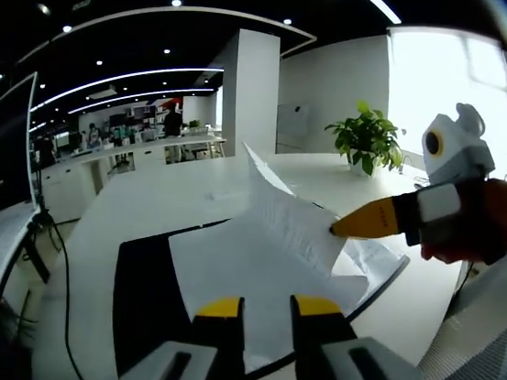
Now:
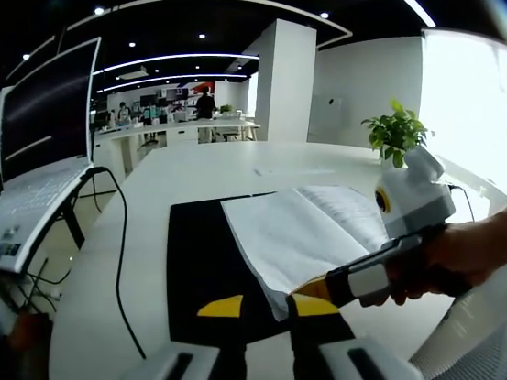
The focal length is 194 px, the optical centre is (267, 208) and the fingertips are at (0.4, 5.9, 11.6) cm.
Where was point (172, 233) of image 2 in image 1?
[119, 276]
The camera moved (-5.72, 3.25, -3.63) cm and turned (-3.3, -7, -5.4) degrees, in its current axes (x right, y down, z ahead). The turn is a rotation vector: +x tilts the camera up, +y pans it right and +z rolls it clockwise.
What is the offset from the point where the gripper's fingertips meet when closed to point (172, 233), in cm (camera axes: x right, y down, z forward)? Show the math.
In image 1: (119, 276)
Lens distortion: too large to triangulate
Estimated depth ≈ 30.6 cm
Right of the camera ≈ -16.5 cm
Down from the camera ≈ 4.4 cm
Offset = (right, down, depth) - fingertips = (-16.5, 4.4, 30.6) - (0.4, 5.9, 11.6) = (-16.9, -1.5, 19.0) cm
Would the fingertips close on that exact spot? no
